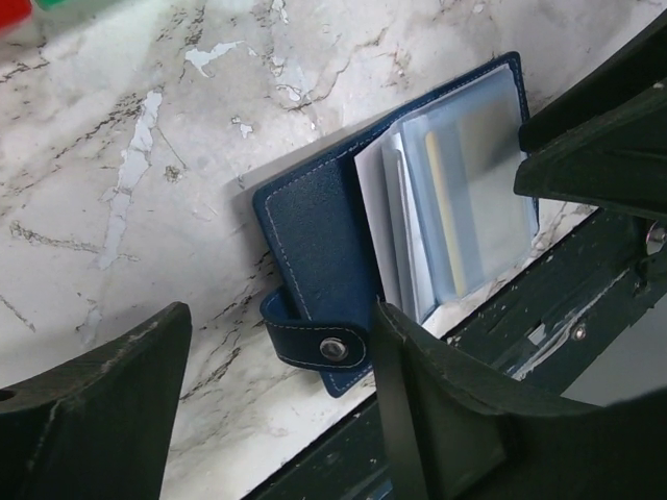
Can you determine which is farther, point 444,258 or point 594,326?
point 594,326

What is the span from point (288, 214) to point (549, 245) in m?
0.198

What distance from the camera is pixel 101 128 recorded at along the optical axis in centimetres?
13.4

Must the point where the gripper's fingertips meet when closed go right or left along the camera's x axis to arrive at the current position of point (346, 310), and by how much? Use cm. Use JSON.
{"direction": "right", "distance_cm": 2.2}

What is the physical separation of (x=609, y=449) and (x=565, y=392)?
354 millimetres

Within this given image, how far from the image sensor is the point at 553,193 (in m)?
0.194

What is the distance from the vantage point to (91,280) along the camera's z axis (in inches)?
5.63

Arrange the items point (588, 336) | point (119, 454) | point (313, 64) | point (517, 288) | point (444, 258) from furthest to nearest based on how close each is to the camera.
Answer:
point (588, 336)
point (517, 288)
point (444, 258)
point (313, 64)
point (119, 454)

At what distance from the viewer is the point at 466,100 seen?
0.205 meters

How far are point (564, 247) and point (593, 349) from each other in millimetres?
110

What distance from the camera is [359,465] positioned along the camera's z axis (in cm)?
24.3

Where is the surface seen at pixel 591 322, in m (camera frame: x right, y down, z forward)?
(0.191, 0.054, 0.345)

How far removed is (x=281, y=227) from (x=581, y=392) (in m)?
0.320

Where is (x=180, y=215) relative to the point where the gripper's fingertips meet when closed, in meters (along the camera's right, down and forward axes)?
(-0.036, -0.033, 0.006)

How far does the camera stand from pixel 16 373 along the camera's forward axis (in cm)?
13.7

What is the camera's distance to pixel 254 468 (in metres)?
0.203

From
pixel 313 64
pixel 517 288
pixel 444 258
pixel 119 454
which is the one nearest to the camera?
pixel 119 454

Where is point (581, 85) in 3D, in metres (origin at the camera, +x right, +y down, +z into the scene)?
(0.110, -0.073, 0.207)

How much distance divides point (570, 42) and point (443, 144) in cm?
11.2

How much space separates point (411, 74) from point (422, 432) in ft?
0.505

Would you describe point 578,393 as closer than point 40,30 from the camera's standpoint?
No

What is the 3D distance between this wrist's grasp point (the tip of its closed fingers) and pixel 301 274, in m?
0.027

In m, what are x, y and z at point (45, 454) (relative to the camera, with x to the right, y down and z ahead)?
(-0.040, 0.029, 0.060)

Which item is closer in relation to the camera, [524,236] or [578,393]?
[524,236]

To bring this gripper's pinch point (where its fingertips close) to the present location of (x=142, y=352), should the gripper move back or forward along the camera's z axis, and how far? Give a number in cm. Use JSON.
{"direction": "back", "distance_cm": 5.0}

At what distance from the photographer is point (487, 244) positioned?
0.764ft

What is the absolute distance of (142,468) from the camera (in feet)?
0.323
